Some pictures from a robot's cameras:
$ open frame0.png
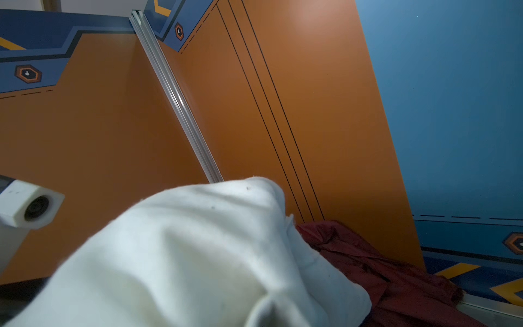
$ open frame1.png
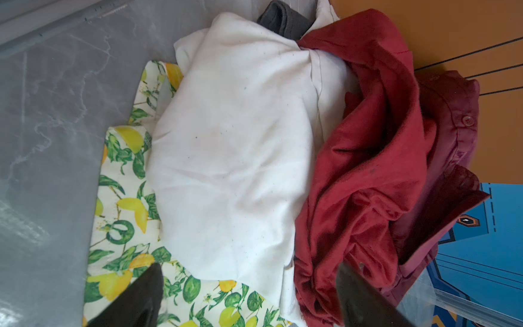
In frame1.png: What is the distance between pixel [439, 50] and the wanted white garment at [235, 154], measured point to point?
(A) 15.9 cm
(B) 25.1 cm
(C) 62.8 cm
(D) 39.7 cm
D
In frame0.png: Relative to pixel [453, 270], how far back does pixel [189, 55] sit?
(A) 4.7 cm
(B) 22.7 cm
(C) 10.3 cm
B
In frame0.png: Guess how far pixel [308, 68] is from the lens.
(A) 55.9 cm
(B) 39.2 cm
B
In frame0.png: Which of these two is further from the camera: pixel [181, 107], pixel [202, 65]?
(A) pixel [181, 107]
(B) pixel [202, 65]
A
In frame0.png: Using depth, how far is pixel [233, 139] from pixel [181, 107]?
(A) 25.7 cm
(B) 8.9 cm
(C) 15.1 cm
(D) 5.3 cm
A
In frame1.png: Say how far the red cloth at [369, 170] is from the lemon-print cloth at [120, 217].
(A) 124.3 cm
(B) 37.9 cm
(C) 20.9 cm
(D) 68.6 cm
C
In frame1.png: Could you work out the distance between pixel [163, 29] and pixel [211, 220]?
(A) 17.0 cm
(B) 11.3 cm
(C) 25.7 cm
A
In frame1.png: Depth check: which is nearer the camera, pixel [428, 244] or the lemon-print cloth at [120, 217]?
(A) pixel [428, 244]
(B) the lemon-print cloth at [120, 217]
B
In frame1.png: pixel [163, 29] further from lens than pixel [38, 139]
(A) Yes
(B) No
A
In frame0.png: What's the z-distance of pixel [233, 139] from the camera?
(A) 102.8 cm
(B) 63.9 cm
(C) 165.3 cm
B
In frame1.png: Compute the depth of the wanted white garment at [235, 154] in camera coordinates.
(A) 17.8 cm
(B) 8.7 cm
A
